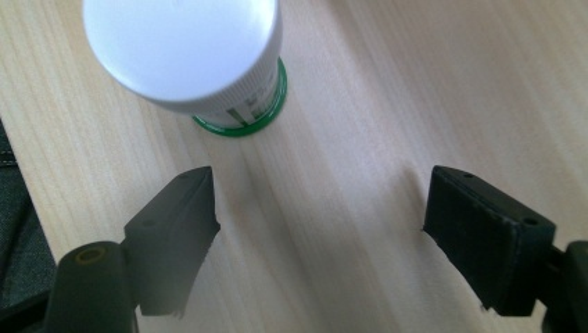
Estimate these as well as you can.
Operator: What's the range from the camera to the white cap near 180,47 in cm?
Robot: 6.1 centimeters.
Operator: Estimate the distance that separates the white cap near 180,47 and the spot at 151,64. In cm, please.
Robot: 0.7 centimeters.
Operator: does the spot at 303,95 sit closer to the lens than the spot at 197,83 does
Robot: No.
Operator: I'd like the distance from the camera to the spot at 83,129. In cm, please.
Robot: 11.6 centimeters.
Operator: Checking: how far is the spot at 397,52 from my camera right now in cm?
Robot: 11.4 centimeters.
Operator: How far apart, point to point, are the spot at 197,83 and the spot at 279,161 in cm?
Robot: 5.8 centimeters.
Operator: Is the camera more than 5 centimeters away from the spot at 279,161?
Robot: Yes.
